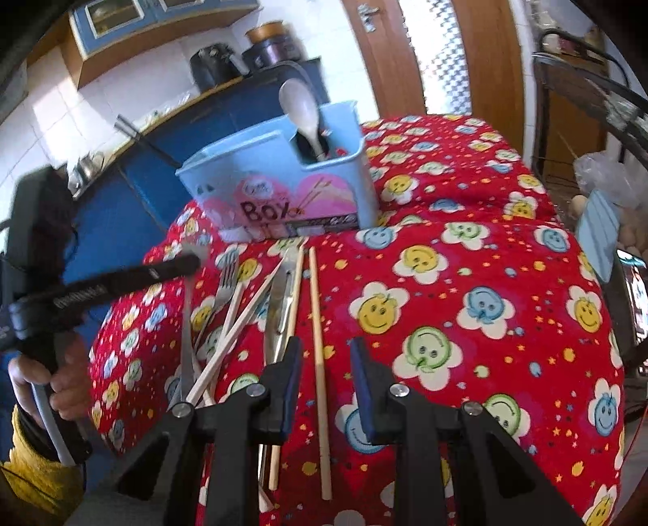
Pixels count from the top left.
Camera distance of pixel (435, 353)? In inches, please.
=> Approximately 5 in
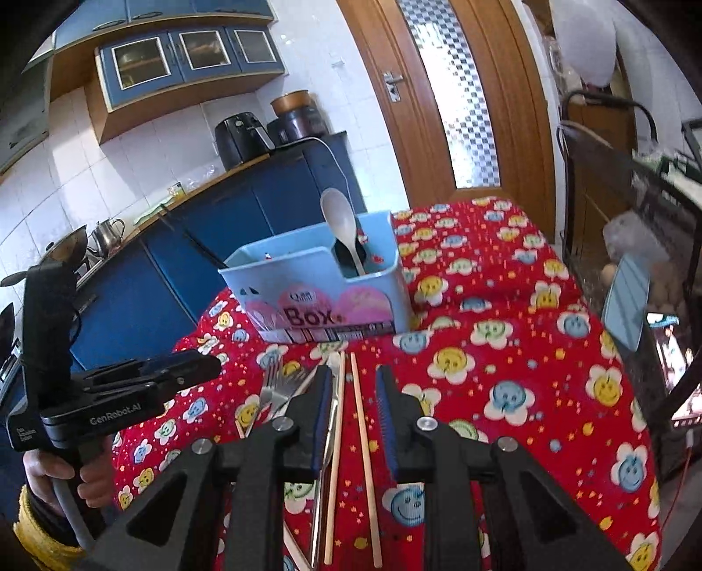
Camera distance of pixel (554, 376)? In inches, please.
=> Approximately 6 in
